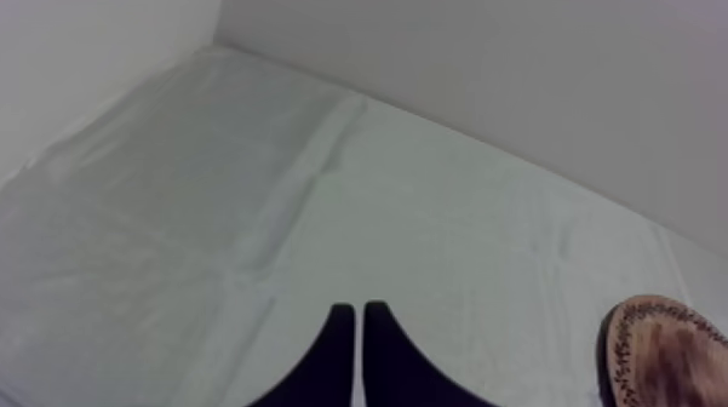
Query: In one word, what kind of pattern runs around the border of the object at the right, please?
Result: Leafy
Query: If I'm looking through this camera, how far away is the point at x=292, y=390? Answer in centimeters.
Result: 7.5 centimeters
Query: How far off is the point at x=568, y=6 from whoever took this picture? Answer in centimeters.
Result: 55.7 centimeters
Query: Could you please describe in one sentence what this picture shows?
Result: A mostly bare, pale covered surface meets light walls, with a brown rounded object partly visible at the lower right and dark gripper fingers at the bottom edge.
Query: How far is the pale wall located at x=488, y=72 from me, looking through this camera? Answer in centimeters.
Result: 62.1 centimeters
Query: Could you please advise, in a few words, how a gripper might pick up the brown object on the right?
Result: Grasp it gently by its rim.
